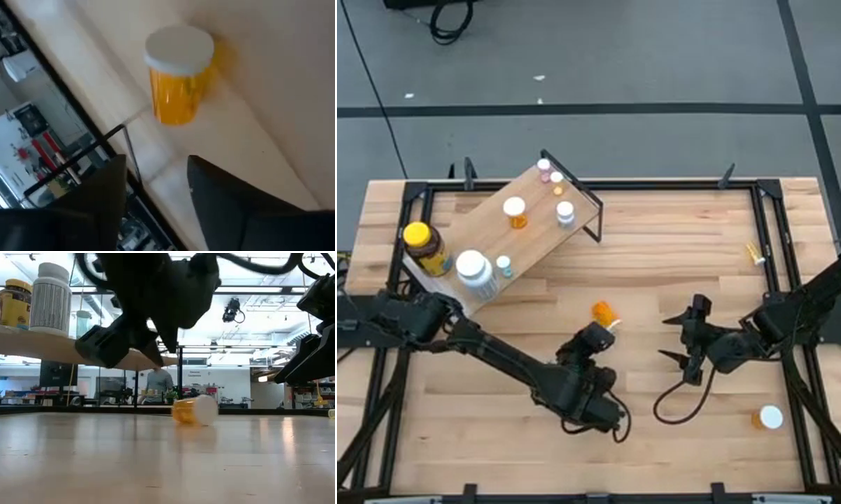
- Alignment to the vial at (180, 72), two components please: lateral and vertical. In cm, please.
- Move 2 centimeters to the right and 4 centimeters up.
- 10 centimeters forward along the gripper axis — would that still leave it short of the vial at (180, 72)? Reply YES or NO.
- NO
